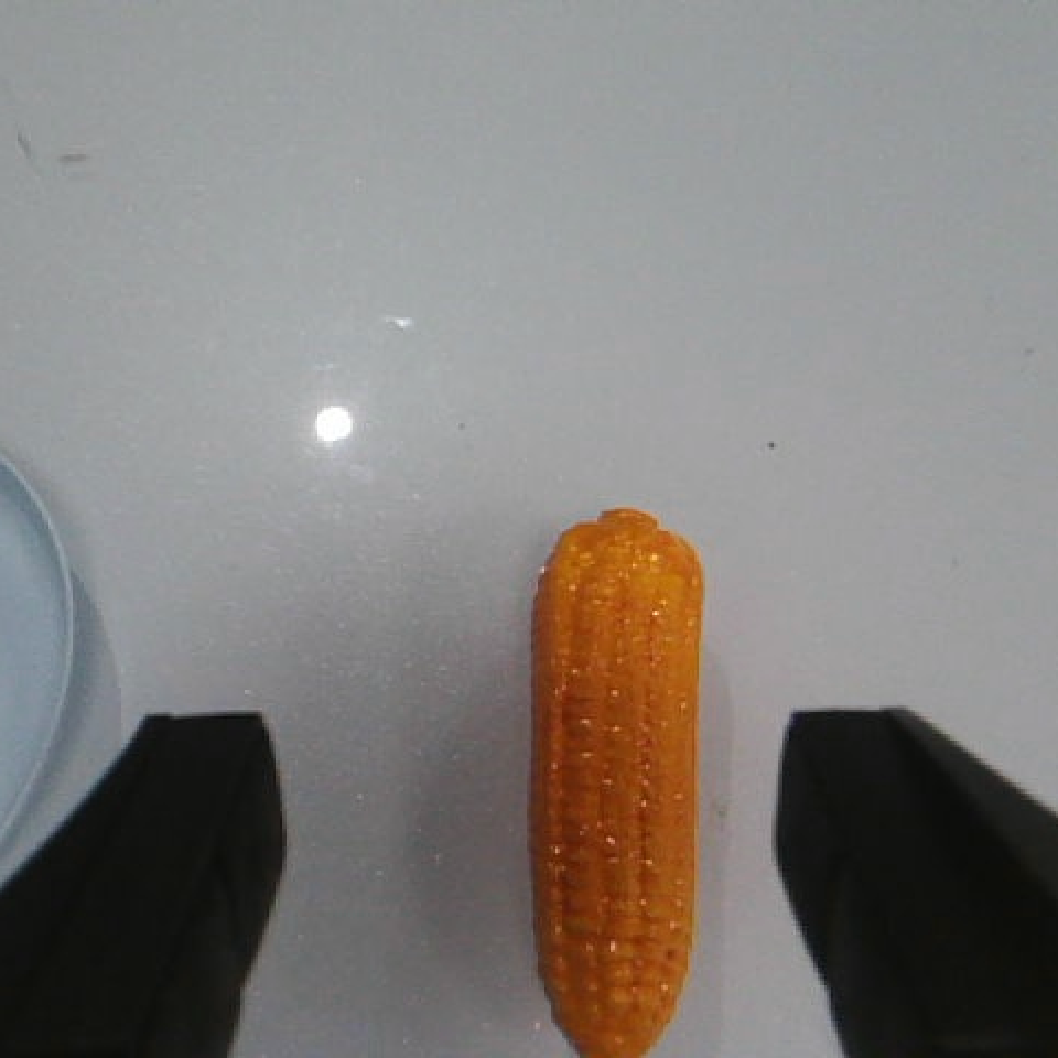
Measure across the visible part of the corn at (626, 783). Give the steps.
True size ≈ 4.0 cm
Edges: (533, 782), (696, 785)
Size in pixels = √((696 - 533)² + (785 - 782)²) = 163 px
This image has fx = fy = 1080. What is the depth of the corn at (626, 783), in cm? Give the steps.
Distance = focal length × true size / size in pixels = 1080 × 4.0 / 163 = 26.5 cm
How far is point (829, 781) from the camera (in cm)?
10.1
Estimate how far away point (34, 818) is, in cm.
30.2
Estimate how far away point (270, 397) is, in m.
0.359
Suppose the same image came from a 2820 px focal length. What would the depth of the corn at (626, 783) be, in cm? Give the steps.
Distance = focal length × true size / size in pixels = 2820 × 4.0 / 163 = 69.2 cm
